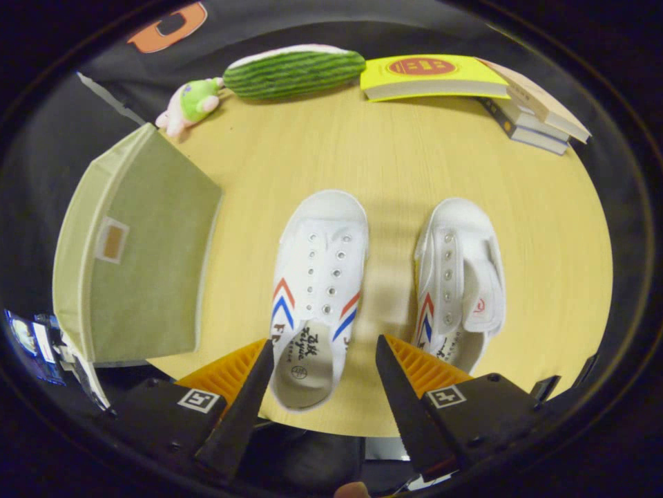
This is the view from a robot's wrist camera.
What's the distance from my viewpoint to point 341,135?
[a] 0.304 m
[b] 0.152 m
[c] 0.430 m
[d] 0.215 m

[a]

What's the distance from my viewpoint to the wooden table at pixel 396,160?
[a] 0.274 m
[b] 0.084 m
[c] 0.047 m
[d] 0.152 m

[a]

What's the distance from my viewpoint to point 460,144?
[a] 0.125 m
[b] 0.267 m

[b]

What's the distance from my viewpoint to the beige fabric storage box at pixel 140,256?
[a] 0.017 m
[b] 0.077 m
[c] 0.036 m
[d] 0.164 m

[d]

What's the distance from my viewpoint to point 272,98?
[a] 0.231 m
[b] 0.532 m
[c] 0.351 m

[c]

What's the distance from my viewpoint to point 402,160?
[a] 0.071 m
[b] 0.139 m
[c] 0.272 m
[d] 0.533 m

[c]

